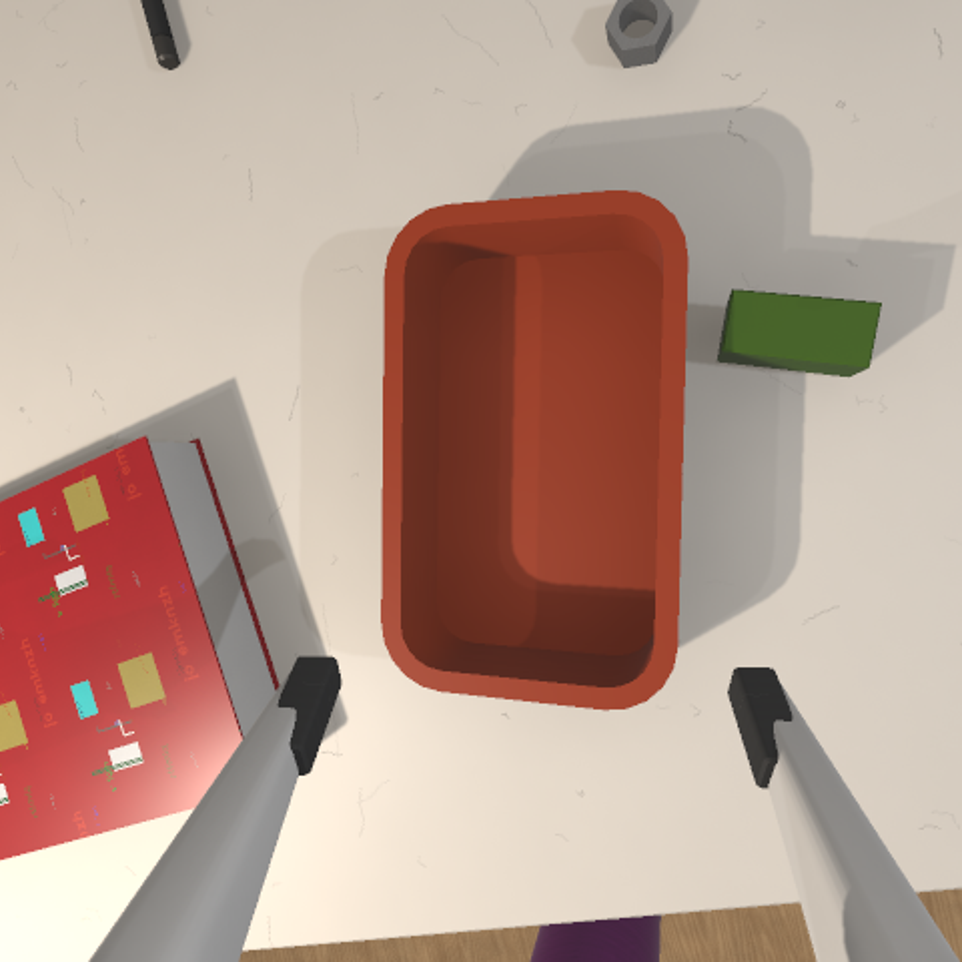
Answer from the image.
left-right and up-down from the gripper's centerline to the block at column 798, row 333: Right by 7.8cm / up by 2.6cm.
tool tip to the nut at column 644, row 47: 21.0cm.
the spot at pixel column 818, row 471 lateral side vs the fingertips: Right.
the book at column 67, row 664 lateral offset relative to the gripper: Left by 19.1cm.
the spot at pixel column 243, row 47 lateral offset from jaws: Left by 12.4cm.
